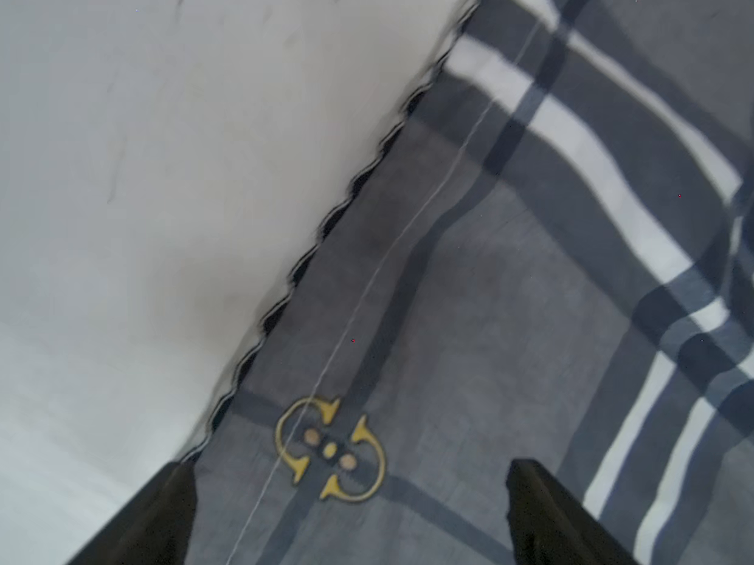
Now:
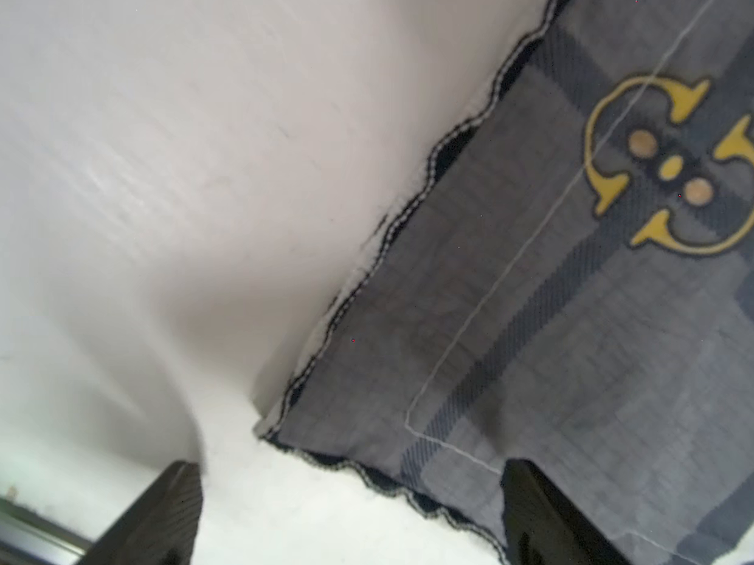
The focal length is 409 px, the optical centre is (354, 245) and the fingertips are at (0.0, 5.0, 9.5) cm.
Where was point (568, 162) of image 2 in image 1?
[268, 456]
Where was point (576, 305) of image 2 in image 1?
[297, 544]
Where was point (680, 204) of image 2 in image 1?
[341, 470]
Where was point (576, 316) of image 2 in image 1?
[299, 552]
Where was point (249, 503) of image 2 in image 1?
out of view
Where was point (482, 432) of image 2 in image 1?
out of view
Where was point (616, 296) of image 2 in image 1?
[320, 534]
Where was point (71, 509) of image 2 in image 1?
out of view
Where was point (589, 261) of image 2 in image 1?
[299, 512]
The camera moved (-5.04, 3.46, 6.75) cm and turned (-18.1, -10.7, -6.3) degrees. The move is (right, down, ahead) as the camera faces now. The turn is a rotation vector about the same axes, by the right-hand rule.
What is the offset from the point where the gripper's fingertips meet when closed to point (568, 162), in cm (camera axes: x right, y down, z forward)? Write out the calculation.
Same point in image 1: (268, 456)
Lens distortion: small
Corrected for the turn = (268, 456) rotated by (18.1, 10.7, 6.3) degrees = (337, 303)
Disparity in x = 337 - 568 = -231 px
Pixels from centre = 337 - 354 = -17 px
Depth = (focal length * move right - pixels from centre * move ahead) / disparity = (409 * (-5.04) - (-17) * 6.75) / (-231) = (-2061.36 - (-114.75)) / (-231) = -1946.61 / (-231) = 8.4 cm
Right of the camera = (x - centre x) * depth / focal length = (568 - 354) * 8.4 / 409 = 4.4 cm
Down from the camera = (y - centre y) * depth / focal length = (162 - 245) * 8.4 / 409 = -1.7 cm
From the fingertips = (right, down, depth) - fingertips = (4.4, -1.7, 8.4) - (0.0, 5.0, 9.5) = (4.4, -6.7, -1.1) cm
Is that point where the fingertips would close? no
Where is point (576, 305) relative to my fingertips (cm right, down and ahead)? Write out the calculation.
Same point in image 1: (297, 544)
Lens distortion: small
Corrected for the turn = (297, 544) rotated by (18.1, 10.7, 6.3) degrees = (356, 373)
Disparity in x = 356 - 576 = -220 px
Pixels from centre = 356 - 354 = 2 px
Depth = (focal length * move right - pixels from centre * move ahead) / disparity = (409 * (-5.04) - 2 * 6.75) / (-220) = (-2061.36 - 13.5) / (-220) = -2074.86 / (-220) = 9.4 cm
Right of the camera = (x - centre x) * depth / focal length = (576 - 354) * 9.4 / 409 = 5.1 cm
Down from the camera = (y - centre y) * depth / focal length = (305 - 245) * 9.4 / 409 = 1.4 cm
From the fingertips = (right, down, depth) - fingertips = (5.1, 1.4, 9.4) - (0.0, 5.0, 9.5) = (5.1, -3.6, -0.1) cm
Is that point where the fingertips would close? no
